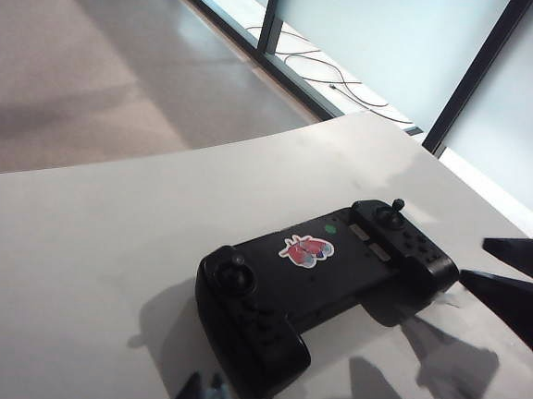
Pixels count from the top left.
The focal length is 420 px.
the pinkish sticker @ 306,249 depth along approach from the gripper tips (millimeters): 228
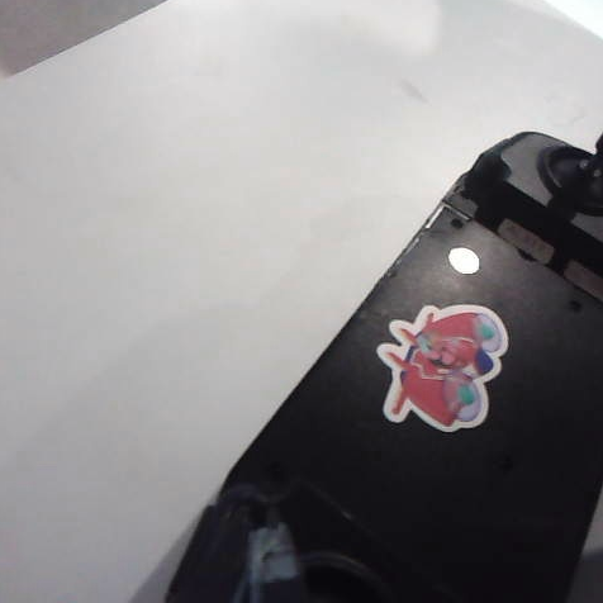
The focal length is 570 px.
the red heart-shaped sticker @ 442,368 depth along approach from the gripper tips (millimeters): 64
